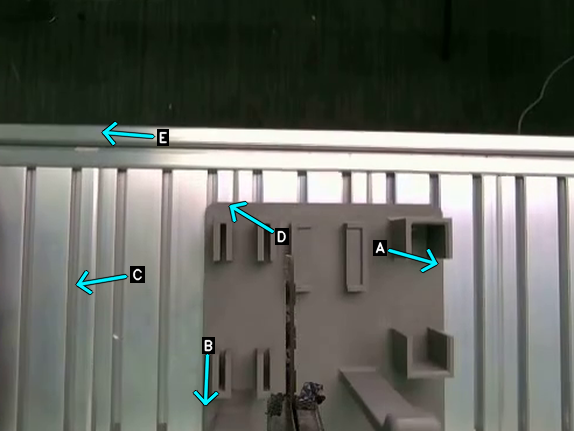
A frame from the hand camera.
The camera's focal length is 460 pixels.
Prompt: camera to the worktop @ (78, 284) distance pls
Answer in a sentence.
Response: The camera's distance to the worktop @ (78, 284) comes out to 38.8 cm.

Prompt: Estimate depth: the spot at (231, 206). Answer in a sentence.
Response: The distance between the lens and the spot at (231, 206) is 39.8 cm.

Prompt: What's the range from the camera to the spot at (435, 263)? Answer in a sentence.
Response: The camera's distance to the spot at (435, 263) comes out to 41.1 cm.

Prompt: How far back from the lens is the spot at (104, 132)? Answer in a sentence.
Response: The spot at (104, 132) lies at roughly 39.6 cm from the camera.

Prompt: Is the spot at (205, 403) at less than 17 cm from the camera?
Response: No.

